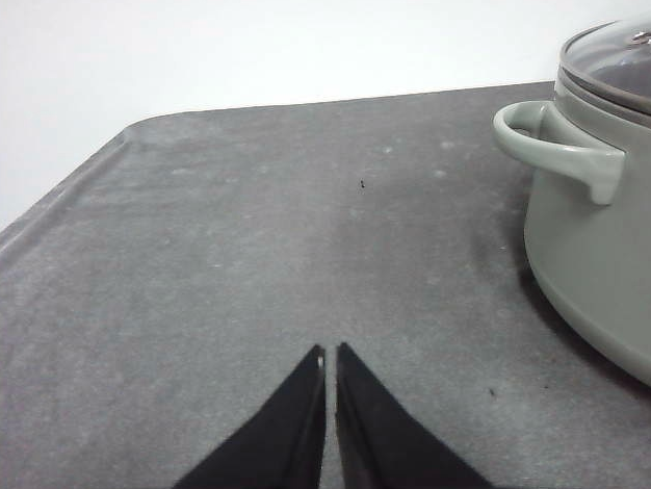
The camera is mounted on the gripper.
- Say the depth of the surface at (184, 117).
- ~74.4 cm
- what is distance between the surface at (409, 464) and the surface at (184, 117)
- ~74.7 cm
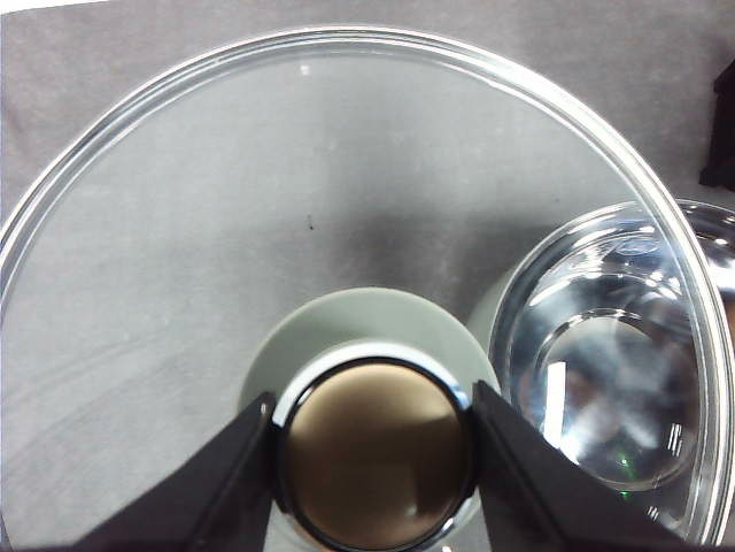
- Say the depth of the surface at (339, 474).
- ~10.5 cm
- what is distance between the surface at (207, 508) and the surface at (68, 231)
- ~50.8 cm
